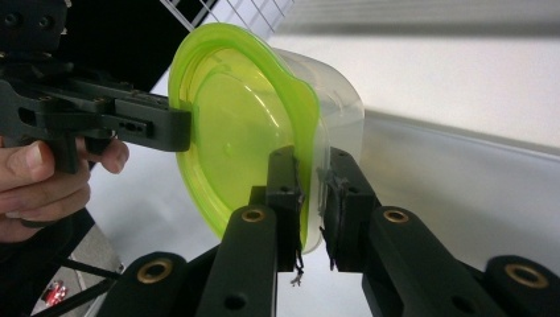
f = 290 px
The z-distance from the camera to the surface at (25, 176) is 0.166 m.
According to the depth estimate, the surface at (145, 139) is 0.155 m from the camera.
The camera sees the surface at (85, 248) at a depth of 1.616 m.
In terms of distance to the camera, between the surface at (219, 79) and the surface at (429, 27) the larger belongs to the surface at (429, 27).
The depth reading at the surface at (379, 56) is 0.254 m.
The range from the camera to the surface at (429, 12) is 0.246 m.
